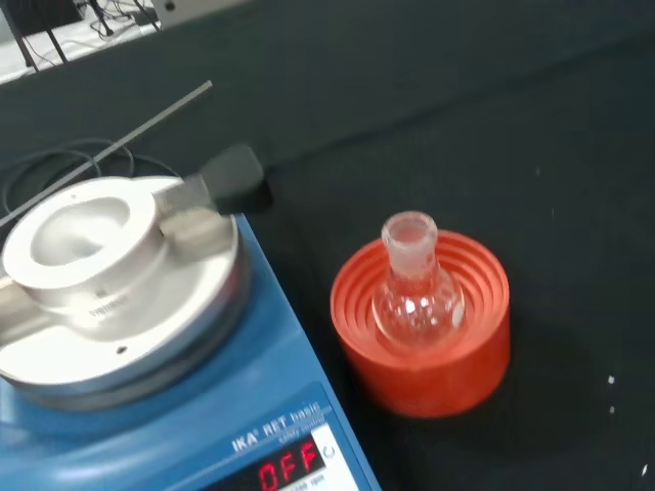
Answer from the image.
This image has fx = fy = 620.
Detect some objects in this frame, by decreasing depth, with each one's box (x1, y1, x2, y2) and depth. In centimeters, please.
1. black cable: [0, 138, 180, 214], 59.2 cm
2. thin metal rod: [0, 81, 213, 228], 54.6 cm
3. glass round-bottom flask: [373, 212, 465, 348], 31.6 cm
4. red flask stand: [331, 230, 510, 417], 30.5 cm
5. silver metal heating block: [0, 146, 269, 410], 29.6 cm
6. blue hotplate stirrer: [0, 216, 381, 491], 29.0 cm

